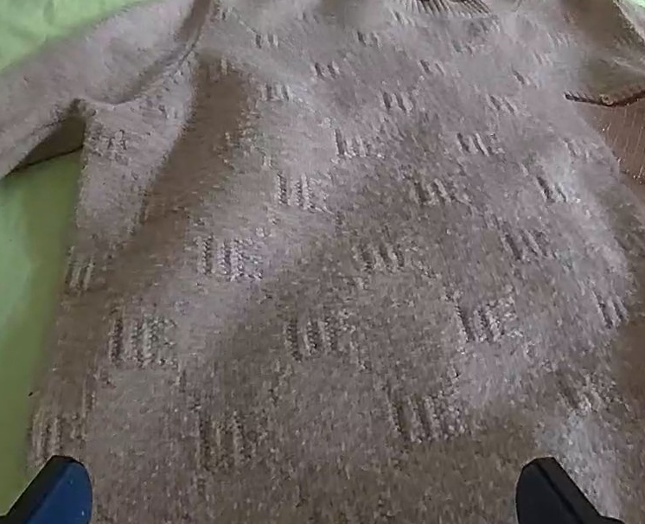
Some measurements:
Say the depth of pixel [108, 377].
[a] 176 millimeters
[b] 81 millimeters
a

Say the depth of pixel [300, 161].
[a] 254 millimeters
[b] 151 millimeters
a

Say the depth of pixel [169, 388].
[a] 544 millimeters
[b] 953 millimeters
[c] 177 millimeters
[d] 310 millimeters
c

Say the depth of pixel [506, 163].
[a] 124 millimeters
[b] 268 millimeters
b

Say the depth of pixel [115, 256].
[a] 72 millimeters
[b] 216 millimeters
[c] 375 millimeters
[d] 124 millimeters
b

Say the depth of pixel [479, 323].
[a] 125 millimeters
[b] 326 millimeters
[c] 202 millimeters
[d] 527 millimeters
c

